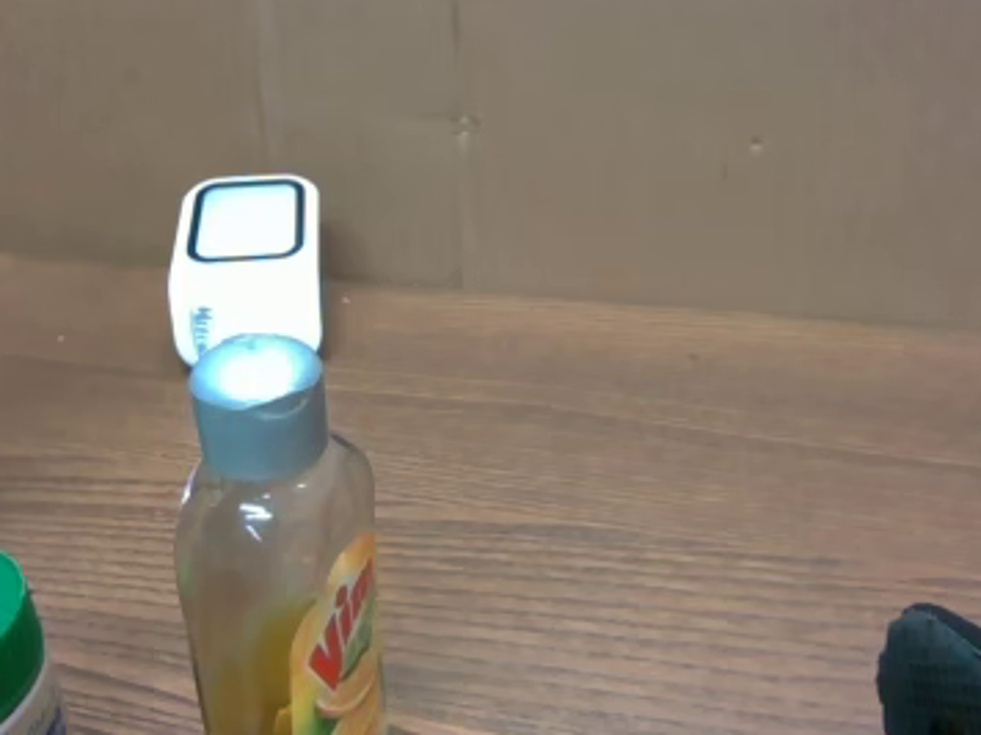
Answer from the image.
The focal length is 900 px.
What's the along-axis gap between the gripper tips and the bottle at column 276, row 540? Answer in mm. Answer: Roughly 98mm.
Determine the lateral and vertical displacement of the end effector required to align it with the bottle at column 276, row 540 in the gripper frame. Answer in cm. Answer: Go 4.3cm left and 6.4cm down.
